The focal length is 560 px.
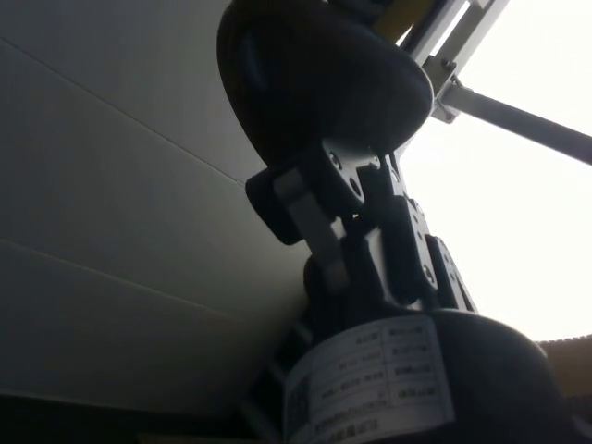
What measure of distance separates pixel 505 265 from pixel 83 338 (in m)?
1.152

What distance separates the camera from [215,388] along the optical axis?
191.9 cm

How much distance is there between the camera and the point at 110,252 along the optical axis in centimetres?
149.6

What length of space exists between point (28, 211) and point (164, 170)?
0.344 meters

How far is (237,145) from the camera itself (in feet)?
5.254

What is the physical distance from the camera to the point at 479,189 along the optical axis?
1.582 metres

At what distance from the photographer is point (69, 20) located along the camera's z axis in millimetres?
1230

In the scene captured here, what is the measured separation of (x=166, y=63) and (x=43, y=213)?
46.7 centimetres

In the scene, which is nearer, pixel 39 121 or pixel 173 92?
pixel 39 121

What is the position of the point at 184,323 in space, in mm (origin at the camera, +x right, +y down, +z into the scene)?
(-348, 282, 1734)

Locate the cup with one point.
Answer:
(319, 80)

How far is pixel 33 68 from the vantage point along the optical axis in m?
1.229

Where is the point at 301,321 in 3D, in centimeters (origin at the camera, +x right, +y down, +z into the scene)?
(1.2, 32.5, 203.6)

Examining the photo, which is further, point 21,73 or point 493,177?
point 493,177

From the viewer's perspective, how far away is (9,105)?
1.228 meters

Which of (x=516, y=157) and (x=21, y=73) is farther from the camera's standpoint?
(x=516, y=157)

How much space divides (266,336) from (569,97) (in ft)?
3.941

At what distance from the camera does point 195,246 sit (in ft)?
5.420
